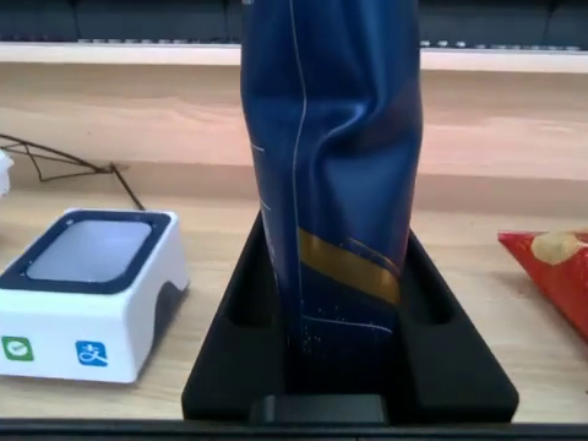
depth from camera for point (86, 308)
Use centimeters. 22.9 cm
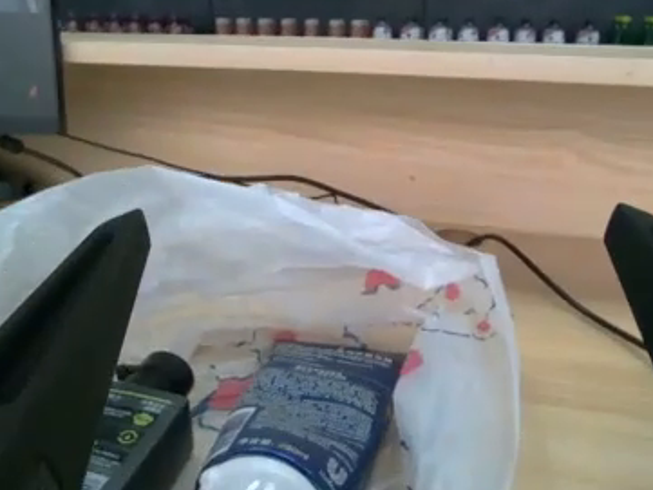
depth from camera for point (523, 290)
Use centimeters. 46.3 cm
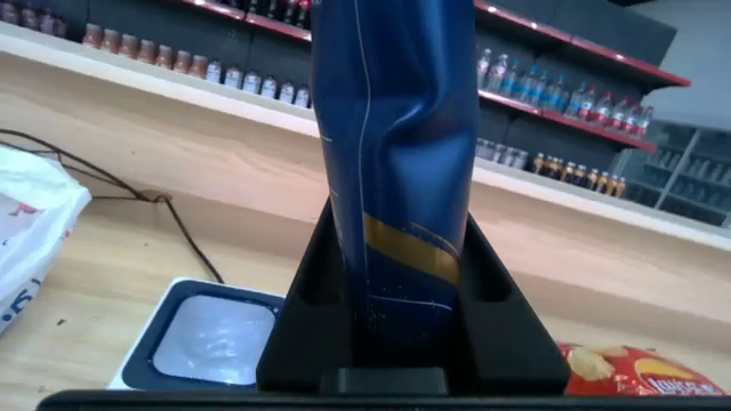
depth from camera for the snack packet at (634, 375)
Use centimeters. 34.8 cm
